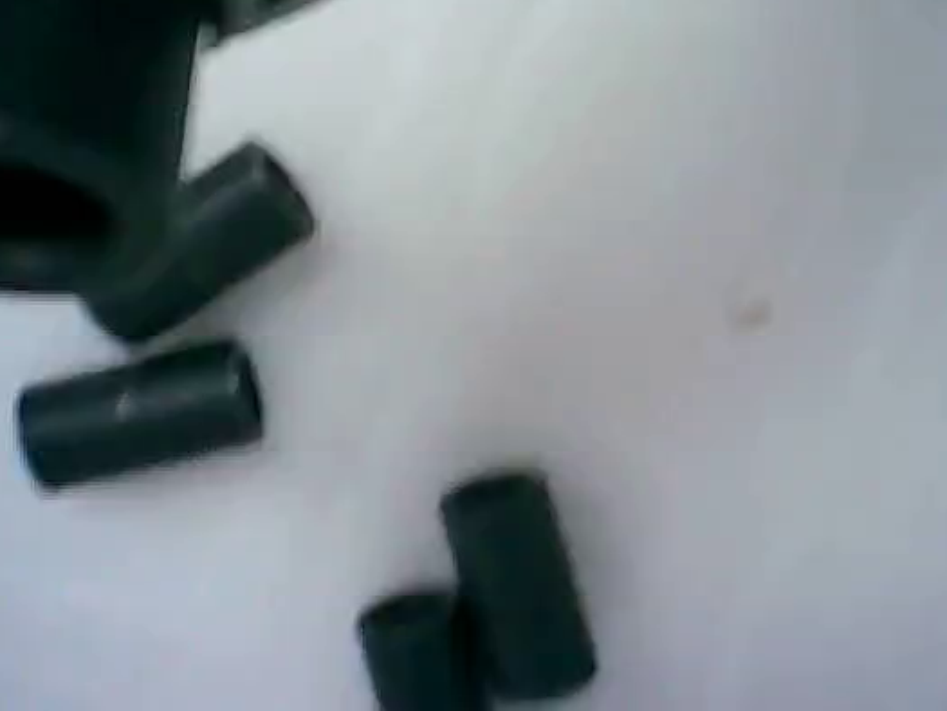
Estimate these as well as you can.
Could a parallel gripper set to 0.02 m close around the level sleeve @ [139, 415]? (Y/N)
N.
